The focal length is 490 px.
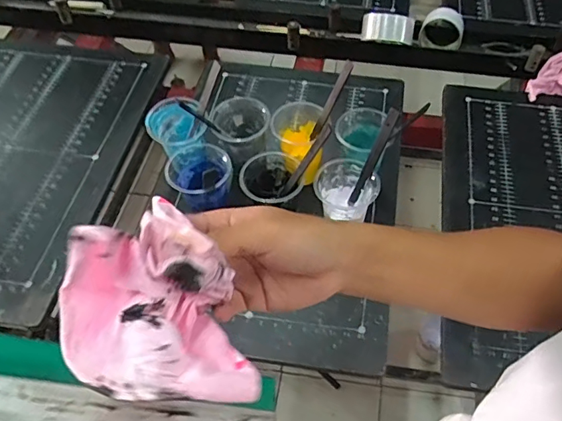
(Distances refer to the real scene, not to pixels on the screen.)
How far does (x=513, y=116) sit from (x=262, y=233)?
69.4 centimetres

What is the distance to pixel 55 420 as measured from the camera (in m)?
0.312

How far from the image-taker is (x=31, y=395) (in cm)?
31.5

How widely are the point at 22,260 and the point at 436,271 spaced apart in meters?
0.624

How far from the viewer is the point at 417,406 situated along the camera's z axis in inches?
50.54

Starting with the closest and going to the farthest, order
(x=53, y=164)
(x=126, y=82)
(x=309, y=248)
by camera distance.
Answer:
1. (x=309, y=248)
2. (x=53, y=164)
3. (x=126, y=82)

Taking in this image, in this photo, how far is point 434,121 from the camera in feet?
2.923

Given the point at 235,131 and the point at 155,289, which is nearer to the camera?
the point at 155,289

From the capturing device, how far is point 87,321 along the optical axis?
1.025 feet

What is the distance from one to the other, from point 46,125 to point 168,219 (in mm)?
696

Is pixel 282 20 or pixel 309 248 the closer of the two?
pixel 309 248

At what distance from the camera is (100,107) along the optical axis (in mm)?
922

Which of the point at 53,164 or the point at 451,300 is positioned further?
the point at 53,164

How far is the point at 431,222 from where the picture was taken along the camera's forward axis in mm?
1641

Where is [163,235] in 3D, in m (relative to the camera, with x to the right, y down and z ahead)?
(-0.068, 0.015, 0.291)

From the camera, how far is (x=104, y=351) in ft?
0.991

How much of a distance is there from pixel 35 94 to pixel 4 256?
0.347 m

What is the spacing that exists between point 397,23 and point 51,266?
2.366ft

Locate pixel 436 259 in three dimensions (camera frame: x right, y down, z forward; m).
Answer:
(0.125, 0.040, 0.378)

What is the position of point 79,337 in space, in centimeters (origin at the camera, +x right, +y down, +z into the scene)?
(-12.3, 7.9, 30.6)

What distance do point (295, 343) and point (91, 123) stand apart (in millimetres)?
550

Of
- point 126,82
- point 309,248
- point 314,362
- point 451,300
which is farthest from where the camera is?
point 126,82

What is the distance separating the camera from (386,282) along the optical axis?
1.201 feet
